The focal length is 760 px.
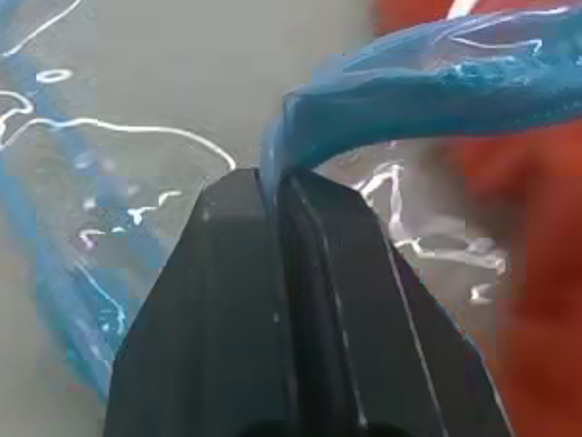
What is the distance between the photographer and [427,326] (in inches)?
2.67

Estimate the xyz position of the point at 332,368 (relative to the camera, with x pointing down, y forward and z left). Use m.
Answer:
(0.012, 0.064, -0.003)

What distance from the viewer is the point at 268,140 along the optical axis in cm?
9.3

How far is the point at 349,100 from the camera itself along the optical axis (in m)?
0.09

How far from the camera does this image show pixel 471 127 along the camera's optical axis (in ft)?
0.28

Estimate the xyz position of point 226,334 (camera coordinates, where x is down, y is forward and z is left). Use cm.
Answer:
(1.0, 6.4, 0.5)

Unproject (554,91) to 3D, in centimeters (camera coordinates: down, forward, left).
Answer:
(-1.3, 7.9, -2.7)

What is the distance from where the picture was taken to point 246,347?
63 millimetres

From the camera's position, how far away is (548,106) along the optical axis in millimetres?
80

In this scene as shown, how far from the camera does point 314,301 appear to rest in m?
0.07

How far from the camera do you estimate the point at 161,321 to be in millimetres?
67

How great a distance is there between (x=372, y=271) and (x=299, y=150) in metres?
0.02

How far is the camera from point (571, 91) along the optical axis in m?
0.08
